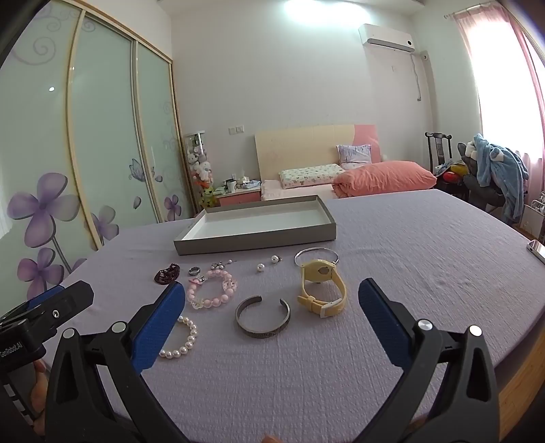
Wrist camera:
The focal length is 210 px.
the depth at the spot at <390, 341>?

Around 2.6 in.

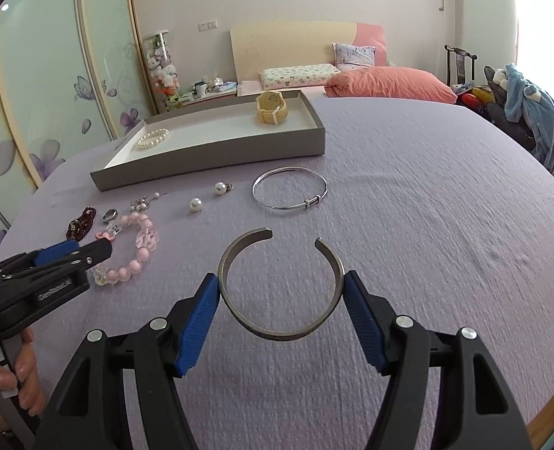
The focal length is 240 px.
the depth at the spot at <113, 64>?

Around 45.0 in.

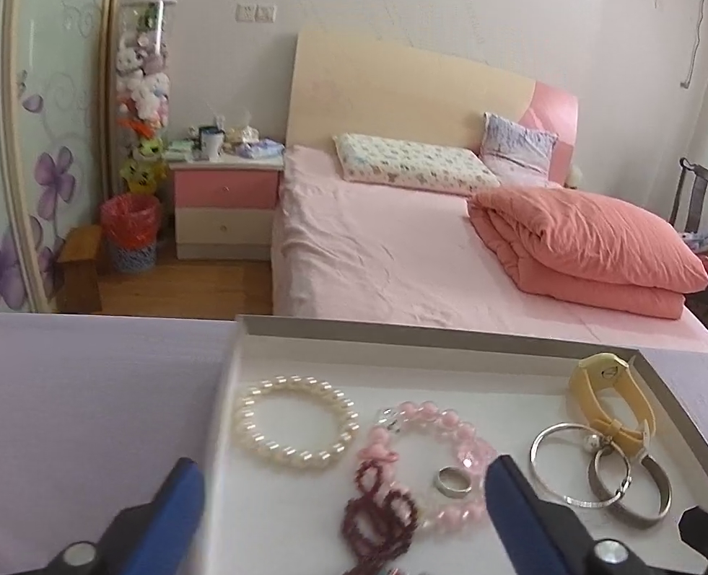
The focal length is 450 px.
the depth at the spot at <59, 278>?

Around 57.7 in.

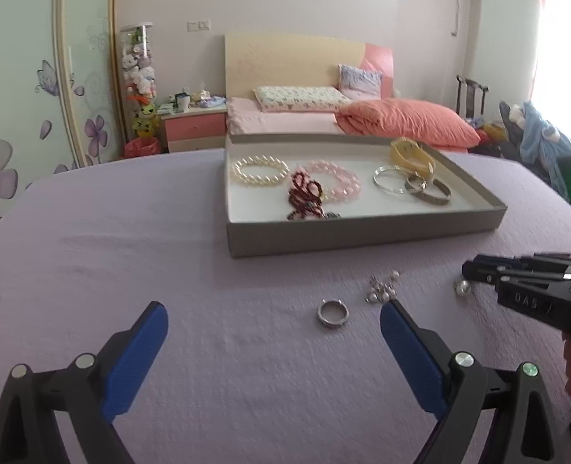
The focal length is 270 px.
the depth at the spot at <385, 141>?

Around 15.5 in.

